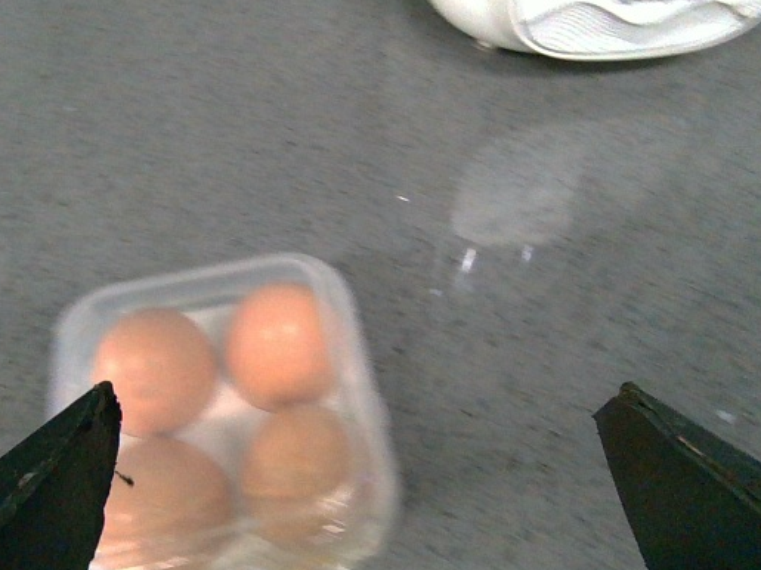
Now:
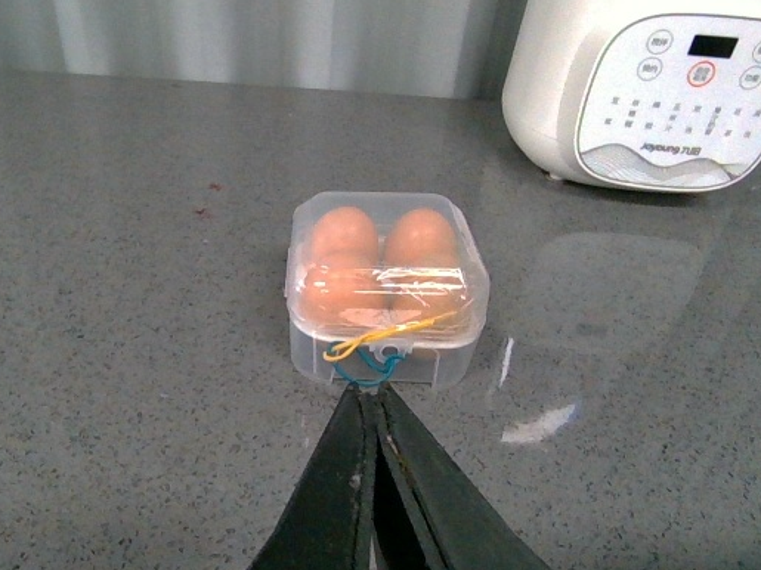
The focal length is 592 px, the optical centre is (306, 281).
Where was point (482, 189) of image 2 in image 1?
[384, 94]
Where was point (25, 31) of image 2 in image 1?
out of view
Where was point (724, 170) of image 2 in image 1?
[736, 13]
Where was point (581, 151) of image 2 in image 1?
[522, 20]
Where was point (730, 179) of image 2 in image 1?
[746, 24]
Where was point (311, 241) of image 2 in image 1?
hidden
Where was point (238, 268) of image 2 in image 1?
[23, 374]
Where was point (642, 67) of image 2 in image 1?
out of view
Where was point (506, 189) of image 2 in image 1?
[418, 86]
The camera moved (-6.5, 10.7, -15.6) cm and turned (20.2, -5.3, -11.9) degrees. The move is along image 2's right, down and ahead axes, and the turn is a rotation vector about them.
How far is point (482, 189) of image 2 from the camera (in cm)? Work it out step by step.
Match in image 1: (384, 94)
Lens distortion: small
Corrected for the turn = (384, 94) rotated by (-20.2, 5.3, 11.9) degrees = (451, 331)
Parallax in y = 331 - 189 = 142 px
Pixels from centre = 331 - 281 = 50 px
Depth = (focal length × move down - pixels from centre × move ahead) / parallax = (592 × 10.7 - 50 × (-15.6)) / 142 = (6334.4 - (-780)) / 142 = 7114.4 / 142 = 50.1 cm
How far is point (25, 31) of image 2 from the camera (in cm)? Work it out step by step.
Match in image 1: out of view, so can't triangulate
Estimated depth ≈ 69.8 cm
